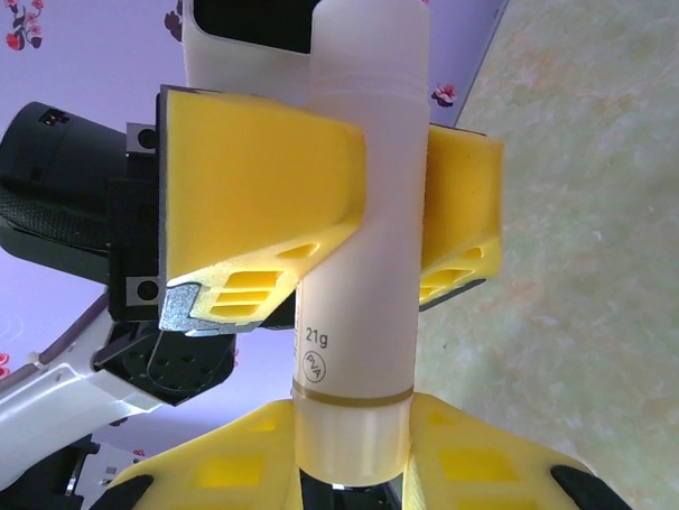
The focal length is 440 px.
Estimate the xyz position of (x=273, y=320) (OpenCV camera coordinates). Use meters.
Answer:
(-0.019, 0.019, 0.127)

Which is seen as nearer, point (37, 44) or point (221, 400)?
point (37, 44)

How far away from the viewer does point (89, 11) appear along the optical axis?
21.88 inches

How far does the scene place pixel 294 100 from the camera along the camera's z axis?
0.479ft

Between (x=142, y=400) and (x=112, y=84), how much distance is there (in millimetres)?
498

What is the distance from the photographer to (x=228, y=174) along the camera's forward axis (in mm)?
68

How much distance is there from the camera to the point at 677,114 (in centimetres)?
34.1

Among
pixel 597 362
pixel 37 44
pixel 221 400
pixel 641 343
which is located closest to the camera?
pixel 641 343

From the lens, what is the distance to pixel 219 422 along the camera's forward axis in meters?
0.79

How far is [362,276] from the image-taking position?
0.07 m

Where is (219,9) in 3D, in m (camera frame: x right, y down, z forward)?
(-0.035, -0.072, 0.126)

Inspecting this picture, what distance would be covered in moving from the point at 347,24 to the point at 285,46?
69 millimetres

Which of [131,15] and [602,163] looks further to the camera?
[131,15]

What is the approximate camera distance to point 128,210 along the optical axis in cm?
12.3

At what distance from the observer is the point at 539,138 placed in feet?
1.56

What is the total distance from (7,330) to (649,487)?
786 mm

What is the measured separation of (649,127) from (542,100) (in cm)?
14.7
